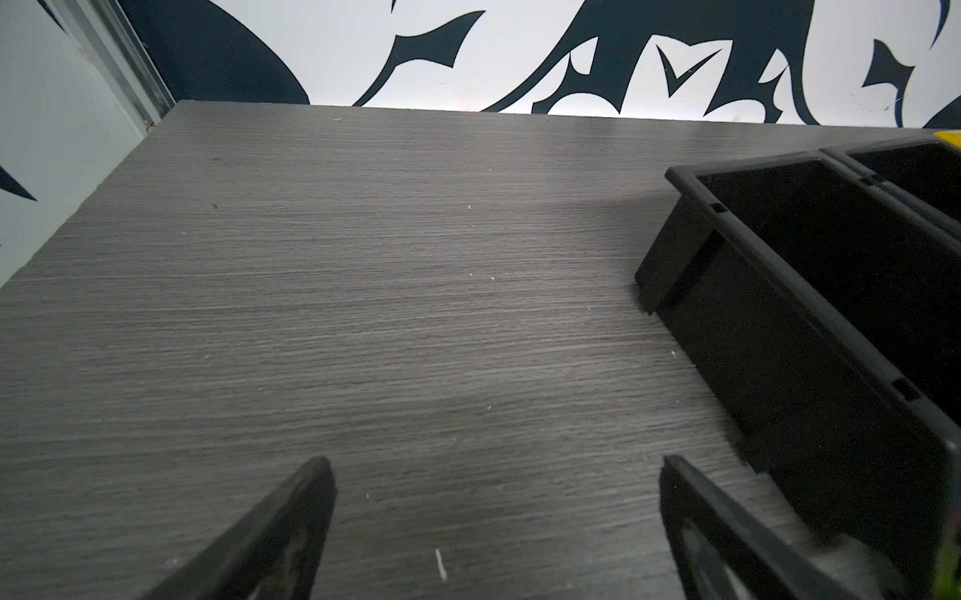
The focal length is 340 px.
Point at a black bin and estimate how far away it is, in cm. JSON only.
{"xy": [799, 280], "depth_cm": 13.9}
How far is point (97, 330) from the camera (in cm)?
18.3
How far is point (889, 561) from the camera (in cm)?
14.8
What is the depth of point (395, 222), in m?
0.258
